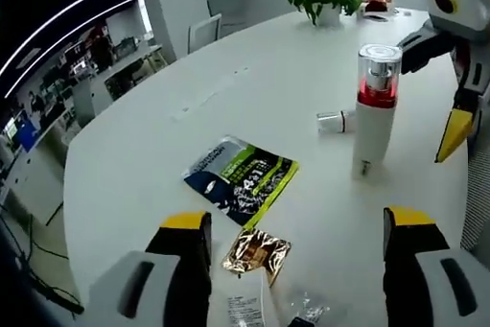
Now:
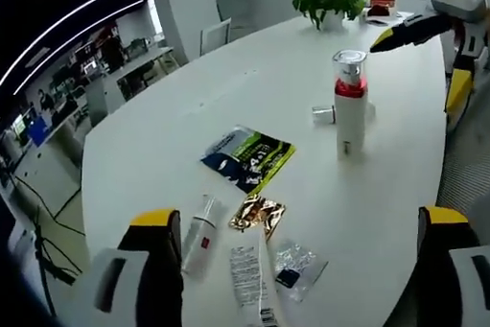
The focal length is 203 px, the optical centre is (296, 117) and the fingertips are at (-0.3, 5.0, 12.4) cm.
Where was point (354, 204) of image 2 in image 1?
[374, 238]
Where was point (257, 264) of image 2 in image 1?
[261, 319]
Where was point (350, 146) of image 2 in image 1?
[370, 166]
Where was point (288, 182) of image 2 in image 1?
[291, 210]
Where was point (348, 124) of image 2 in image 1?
[370, 139]
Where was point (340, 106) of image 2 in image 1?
[362, 117]
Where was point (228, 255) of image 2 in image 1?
[225, 305]
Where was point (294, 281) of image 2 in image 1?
out of view
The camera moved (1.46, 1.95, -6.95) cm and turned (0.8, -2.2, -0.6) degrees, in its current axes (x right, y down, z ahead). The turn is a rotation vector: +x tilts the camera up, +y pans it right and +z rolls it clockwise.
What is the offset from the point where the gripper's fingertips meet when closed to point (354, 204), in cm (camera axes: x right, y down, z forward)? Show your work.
In image 1: (374, 238)
Lens distortion: too large to triangulate
Estimated depth ≈ 24.6 cm
Right of the camera ≈ 7.8 cm
Down from the camera ≈ 11.7 cm
From the fingertips = (right, down, depth) - fingertips = (7.8, 11.7, 24.6) - (-0.3, 5.0, 12.4) = (8.1, 6.7, 12.2) cm
Between the fingers? no
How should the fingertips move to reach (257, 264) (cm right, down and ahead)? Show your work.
In image 1: (261, 319)
Lens distortion: too large to triangulate
Estimated depth ≈ 17.8 cm
Right of the camera ≈ -4.3 cm
Down from the camera ≈ 16.2 cm
From the fingertips = (right, down, depth) - fingertips = (-4.3, 16.2, 17.8) - (-0.3, 5.0, 12.4) = (-4.0, 11.2, 5.4) cm
Between the fingers? no
